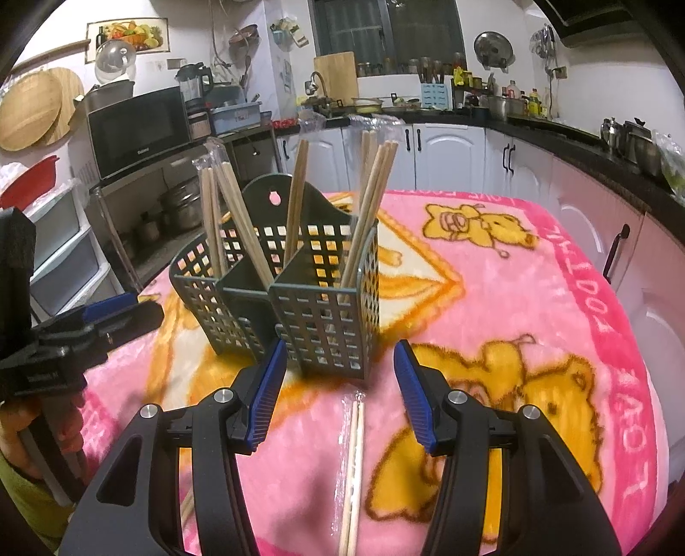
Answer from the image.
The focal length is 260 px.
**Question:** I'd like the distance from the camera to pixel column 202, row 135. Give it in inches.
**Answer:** approx. 37.2 in

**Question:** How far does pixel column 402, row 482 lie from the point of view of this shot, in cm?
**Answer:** approx. 14.2 cm

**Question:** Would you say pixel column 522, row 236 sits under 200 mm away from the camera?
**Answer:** no

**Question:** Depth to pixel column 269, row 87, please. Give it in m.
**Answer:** approx. 1.473 m

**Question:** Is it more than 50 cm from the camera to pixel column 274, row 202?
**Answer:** no

